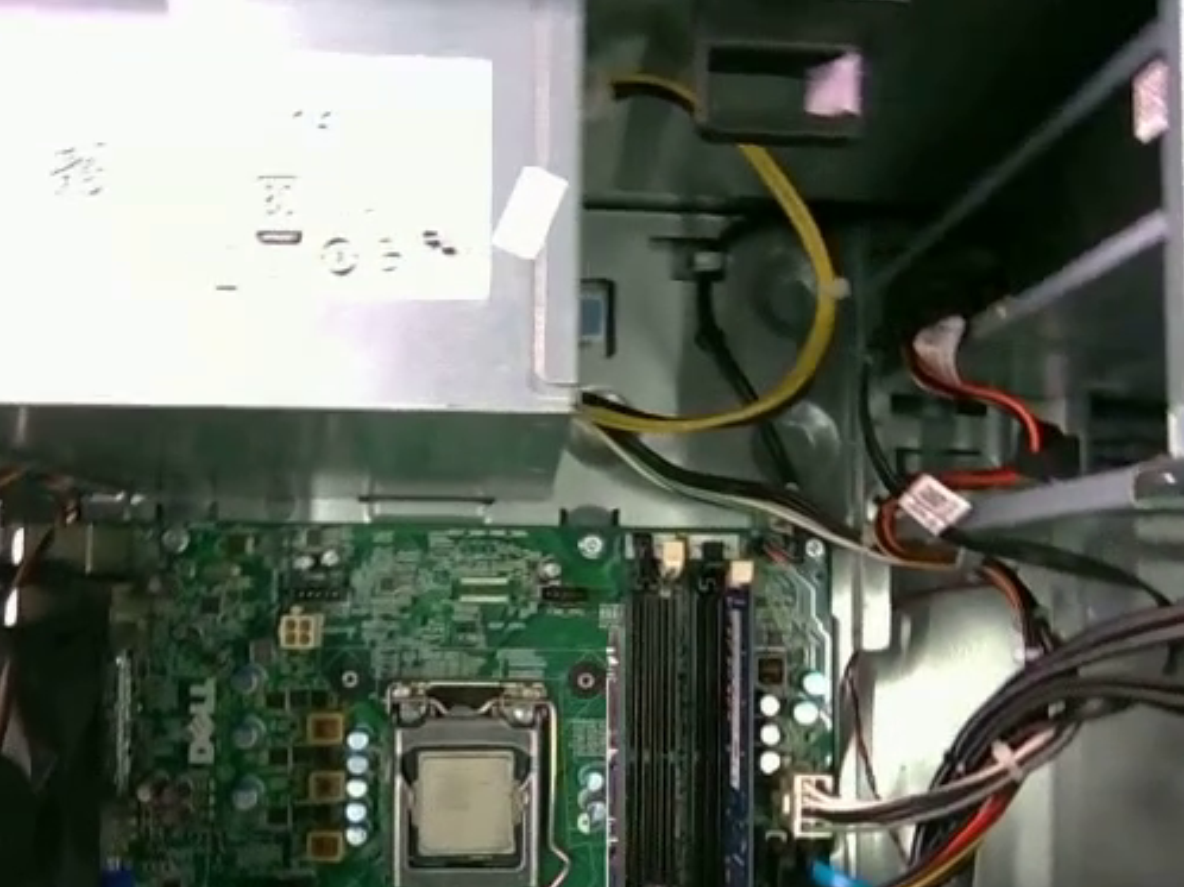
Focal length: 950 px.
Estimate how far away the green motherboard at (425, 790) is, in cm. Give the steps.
Real size ≈ 21.1 cm
Edges: (117, 790), (785, 790)
Size in the image = 785 − 117 = 668 px
Depth = focal length × real size / size in the image = 950 × 21.1 / 668 = 30.0 cm
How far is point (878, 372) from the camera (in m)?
0.315
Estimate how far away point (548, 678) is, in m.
0.304
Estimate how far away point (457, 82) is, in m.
0.163
